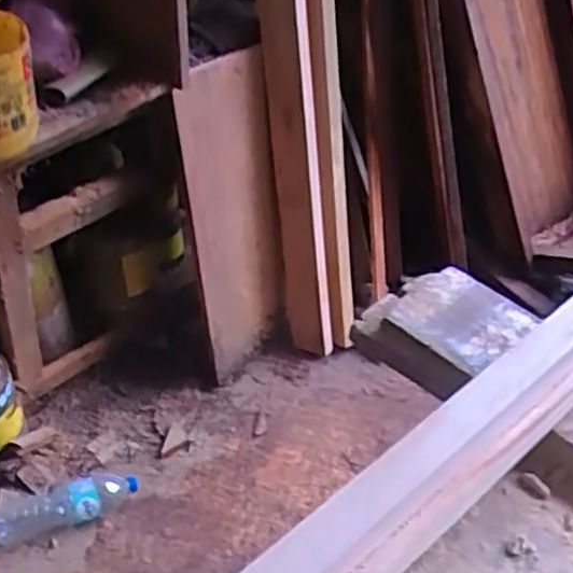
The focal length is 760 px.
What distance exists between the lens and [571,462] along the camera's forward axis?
2.191 feet

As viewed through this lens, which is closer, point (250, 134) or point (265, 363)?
point (250, 134)

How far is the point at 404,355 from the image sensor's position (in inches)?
29.84

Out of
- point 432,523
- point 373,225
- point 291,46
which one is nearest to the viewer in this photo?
point 432,523

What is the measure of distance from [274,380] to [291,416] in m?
0.111

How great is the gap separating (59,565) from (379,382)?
2.754ft

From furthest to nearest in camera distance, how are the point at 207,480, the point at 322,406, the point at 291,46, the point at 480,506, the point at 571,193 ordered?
the point at 571,193 > the point at 322,406 > the point at 207,480 > the point at 291,46 > the point at 480,506

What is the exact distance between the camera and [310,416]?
69.60 inches

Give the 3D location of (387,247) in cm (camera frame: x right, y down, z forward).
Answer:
(28.7, -11.1, 222.8)

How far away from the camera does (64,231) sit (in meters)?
1.472

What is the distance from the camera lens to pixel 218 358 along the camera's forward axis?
1.775m

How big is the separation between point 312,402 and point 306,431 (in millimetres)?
126

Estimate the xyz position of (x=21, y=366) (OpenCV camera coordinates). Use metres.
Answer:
(-0.555, 0.167, 1.552)

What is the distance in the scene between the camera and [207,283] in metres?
1.588

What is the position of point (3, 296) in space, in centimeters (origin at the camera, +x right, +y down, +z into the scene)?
(-53.4, 1.9, 140.6)

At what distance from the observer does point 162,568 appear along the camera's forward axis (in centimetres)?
143.8

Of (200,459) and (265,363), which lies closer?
(200,459)

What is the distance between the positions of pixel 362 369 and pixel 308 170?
53.8 centimetres

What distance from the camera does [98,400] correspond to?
1.750 m

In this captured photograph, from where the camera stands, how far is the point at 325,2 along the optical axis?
3.902 ft

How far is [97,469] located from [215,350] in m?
0.390

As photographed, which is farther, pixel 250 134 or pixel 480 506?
pixel 250 134

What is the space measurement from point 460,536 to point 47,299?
4.108ft
